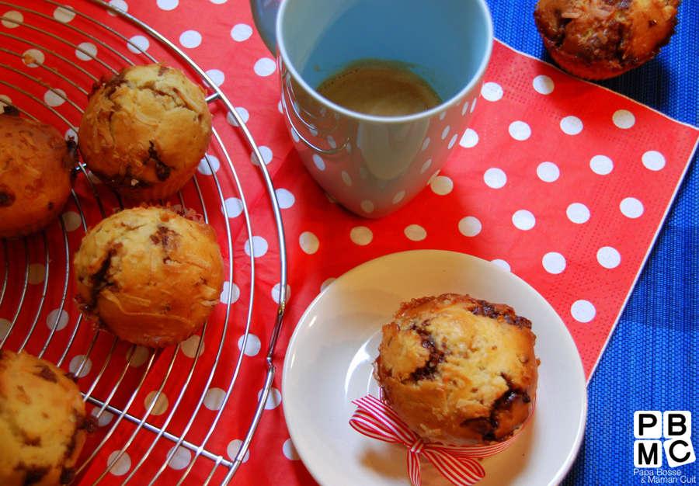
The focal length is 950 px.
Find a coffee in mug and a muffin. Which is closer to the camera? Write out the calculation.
Coffee in mug: at (380, 88), depth ≈ 46.9 cm
Muffin: at (458, 369), depth ≈ 39.3 cm
Comparison: 39.3 < 46.9
Closer: muffin
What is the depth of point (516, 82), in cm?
51.3
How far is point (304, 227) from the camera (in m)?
0.481
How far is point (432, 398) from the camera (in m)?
0.394
